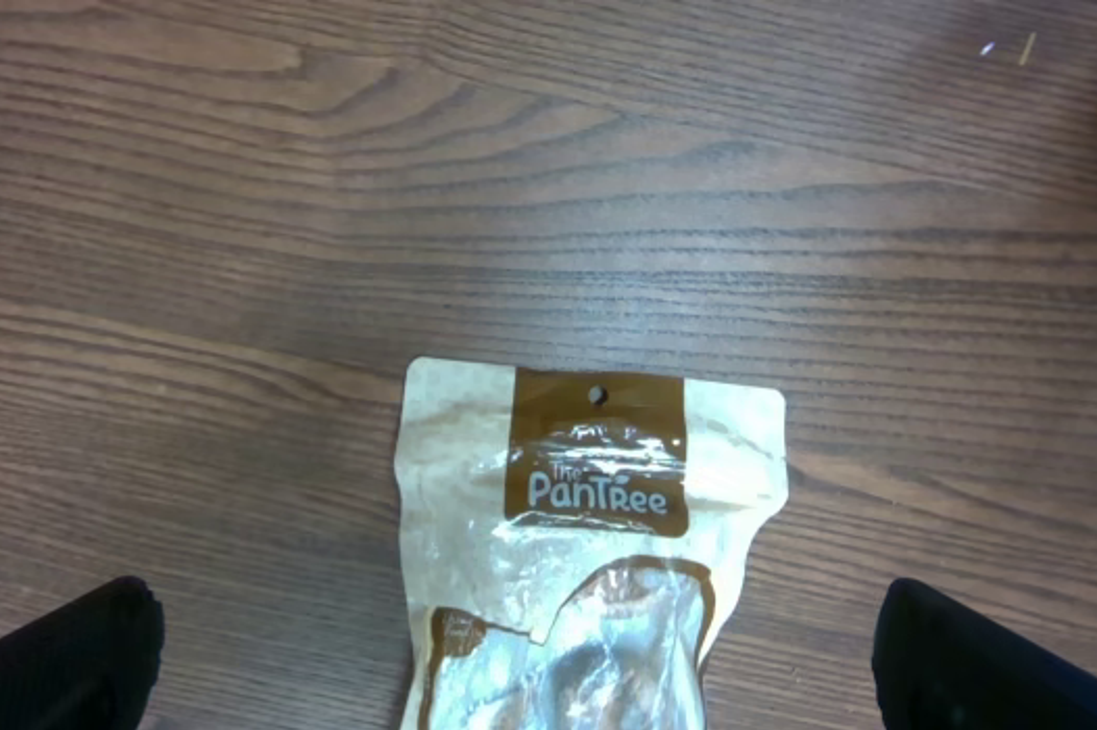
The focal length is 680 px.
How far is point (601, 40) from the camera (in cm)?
27.0
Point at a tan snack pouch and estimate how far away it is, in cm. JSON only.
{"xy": [593, 480], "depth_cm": 26.0}
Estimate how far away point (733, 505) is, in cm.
26.7
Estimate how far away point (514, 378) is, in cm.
27.5
